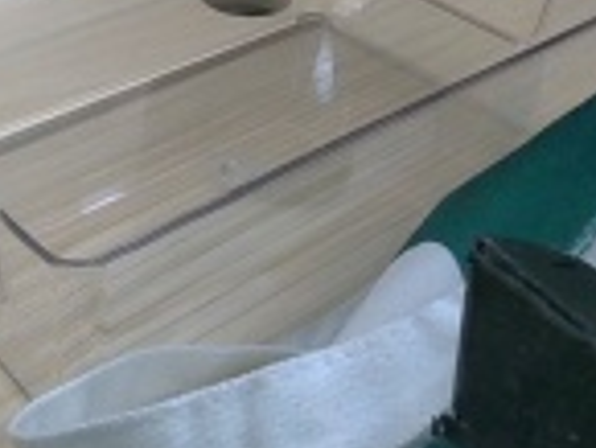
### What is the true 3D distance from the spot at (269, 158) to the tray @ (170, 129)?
approx 4.4 cm

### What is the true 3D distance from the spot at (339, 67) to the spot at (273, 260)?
approx 14.7 cm

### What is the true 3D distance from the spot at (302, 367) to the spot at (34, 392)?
approx 13.6 cm

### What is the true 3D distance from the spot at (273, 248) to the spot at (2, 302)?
approx 11.1 cm

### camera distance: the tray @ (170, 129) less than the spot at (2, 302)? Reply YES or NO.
NO

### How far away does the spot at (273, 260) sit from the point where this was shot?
Its depth is about 32.3 cm.

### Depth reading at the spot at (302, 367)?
The camera is 15.1 cm from the spot at (302, 367).

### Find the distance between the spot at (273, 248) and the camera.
Estimated at 32.7 cm.

